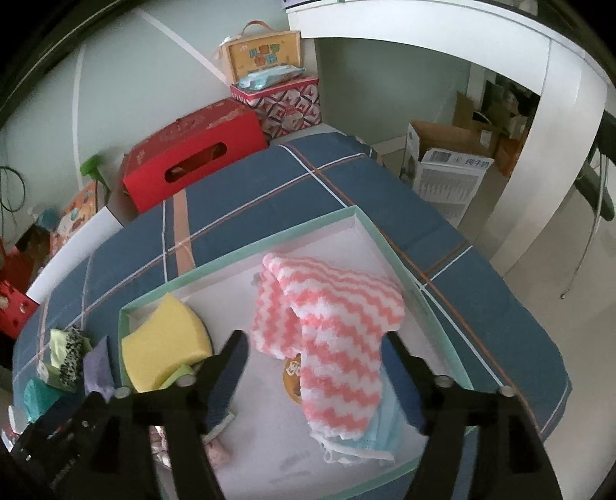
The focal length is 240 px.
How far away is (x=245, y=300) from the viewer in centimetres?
22.4

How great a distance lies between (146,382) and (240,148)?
47.8 centimetres

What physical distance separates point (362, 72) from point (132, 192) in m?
0.885

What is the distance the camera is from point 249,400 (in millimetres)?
176

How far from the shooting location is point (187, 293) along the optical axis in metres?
0.230

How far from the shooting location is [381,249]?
215mm

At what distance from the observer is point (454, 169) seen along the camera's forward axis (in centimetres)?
45.1

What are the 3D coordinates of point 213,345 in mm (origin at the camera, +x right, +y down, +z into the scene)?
(-94, 71, 204)

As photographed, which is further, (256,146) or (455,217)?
(455,217)

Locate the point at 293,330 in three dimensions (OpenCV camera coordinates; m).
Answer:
(-0.015, 0.049, 0.191)

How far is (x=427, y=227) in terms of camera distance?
0.817 ft

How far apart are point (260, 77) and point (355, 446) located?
2.116 ft

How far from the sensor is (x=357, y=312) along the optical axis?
15.3 cm

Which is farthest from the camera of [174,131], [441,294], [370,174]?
[174,131]

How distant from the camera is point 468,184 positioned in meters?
0.489

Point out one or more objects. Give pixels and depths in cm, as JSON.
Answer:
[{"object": "yellow sponge", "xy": [162, 342], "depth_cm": 17.9}, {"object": "tray", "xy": [385, 249], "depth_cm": 20.8}, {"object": "light blue cloth", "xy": [381, 431], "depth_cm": 13.0}, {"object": "pink striped cloth", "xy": [339, 308], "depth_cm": 15.4}]

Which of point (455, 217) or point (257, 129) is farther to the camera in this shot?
point (455, 217)

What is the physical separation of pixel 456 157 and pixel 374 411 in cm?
53.3
